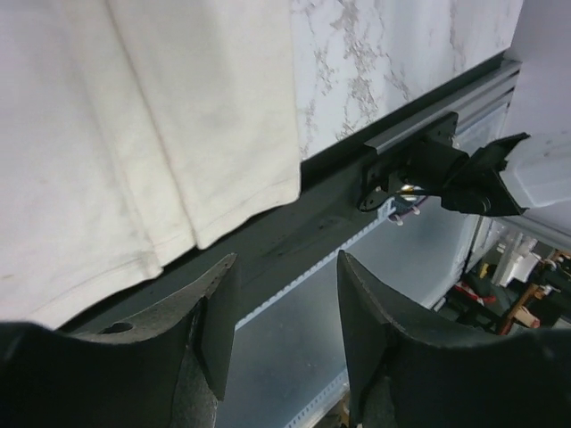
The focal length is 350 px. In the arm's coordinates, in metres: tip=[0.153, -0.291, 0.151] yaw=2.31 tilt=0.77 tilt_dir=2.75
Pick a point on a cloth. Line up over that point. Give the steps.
Cloth: at (149, 137)
Where the gripper would land: (152, 158)
Error right in the image ≈ 0.001 m
Error up in the image ≈ 0.014 m
Image right, in the arm's axes = (cos(yaw), sin(yaw)) = (cos(2.31), sin(2.31)) = (-0.674, 0.739)
Image up, in the arm's axes = (-sin(yaw), cos(yaw)) = (-0.739, -0.674)
Move = error right · image right + error up · image up = 0.001 · (-0.674, 0.739) + 0.014 · (-0.739, -0.674) = (-0.011, -0.009) m
Target = tip + move = (0.153, -0.291) + (-0.011, -0.009) = (0.142, -0.300) m
Length of the move = √((-0.011)² + (-0.009)²) = 0.014 m
Lined up before the move (within 0.02 m)? 0.014 < 0.02, so yes
